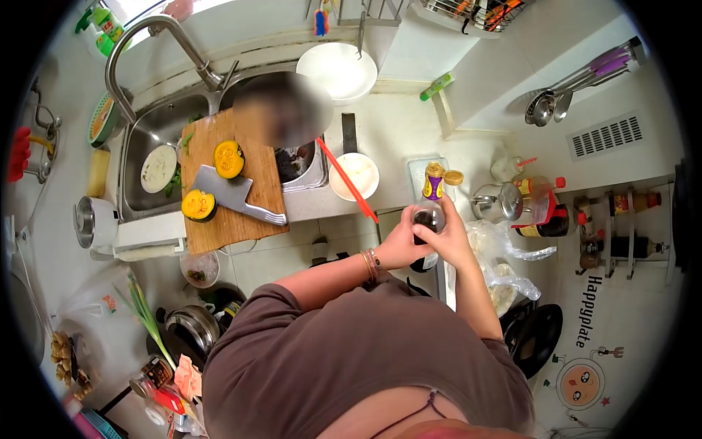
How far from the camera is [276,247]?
1286mm

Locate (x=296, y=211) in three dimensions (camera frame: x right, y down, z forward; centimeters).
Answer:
(-12.3, -0.8, 55.0)

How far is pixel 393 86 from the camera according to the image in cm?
56.7

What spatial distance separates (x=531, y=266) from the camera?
67.8 centimetres

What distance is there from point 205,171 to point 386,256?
507mm

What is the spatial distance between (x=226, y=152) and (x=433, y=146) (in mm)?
571

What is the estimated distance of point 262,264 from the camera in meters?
1.28

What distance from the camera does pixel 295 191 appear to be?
1.827ft

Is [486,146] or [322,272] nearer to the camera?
[322,272]

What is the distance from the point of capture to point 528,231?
563mm

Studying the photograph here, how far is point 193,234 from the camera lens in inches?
19.14

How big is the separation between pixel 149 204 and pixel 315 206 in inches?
26.99

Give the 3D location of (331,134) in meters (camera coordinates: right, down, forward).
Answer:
(-0.039, -0.212, 0.565)

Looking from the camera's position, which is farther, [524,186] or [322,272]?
[524,186]

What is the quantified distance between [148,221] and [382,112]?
0.79 meters

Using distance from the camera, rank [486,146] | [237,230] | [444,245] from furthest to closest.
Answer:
[486,146] > [237,230] > [444,245]

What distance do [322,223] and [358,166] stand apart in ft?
2.83

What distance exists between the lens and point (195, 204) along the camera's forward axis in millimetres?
448

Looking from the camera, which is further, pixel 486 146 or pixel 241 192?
pixel 486 146

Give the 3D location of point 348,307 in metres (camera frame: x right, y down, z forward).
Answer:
(0.002, 0.109, 0.252)

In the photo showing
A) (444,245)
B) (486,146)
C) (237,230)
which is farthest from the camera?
(486,146)

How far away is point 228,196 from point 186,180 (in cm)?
16.1

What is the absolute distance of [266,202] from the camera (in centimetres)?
52.0
